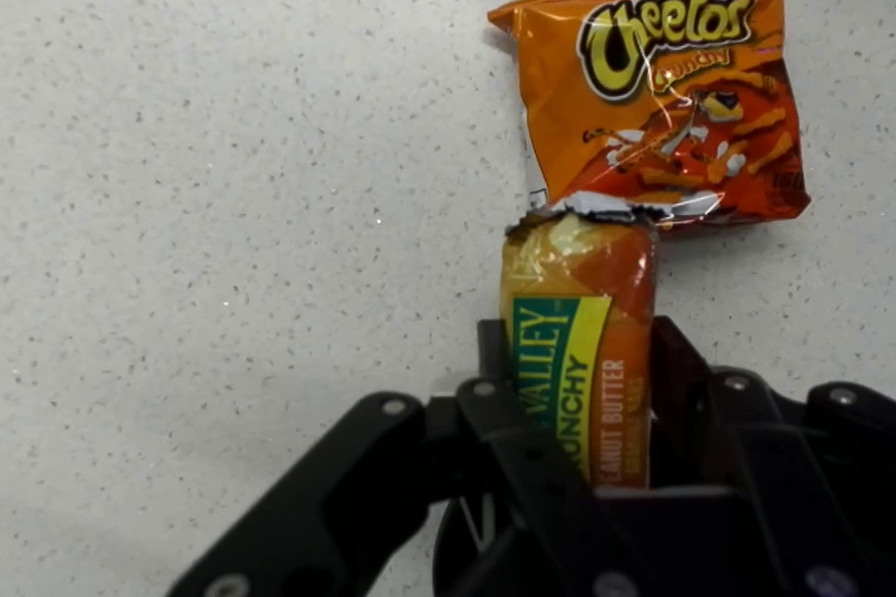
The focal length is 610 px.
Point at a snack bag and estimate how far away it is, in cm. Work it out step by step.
Location: (656, 89)
Endpoints: (525, 113), (796, 113)
Size in the image = 796 − 525 = 271 px
Actual size ≈ 10.0 cm
Depth = focal length × actual size ÷ size in the image = 610 × 10.0 ÷ 271 = 22.5 cm
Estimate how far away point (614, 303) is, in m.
0.153
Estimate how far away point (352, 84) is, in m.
0.256
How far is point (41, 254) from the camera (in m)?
0.258
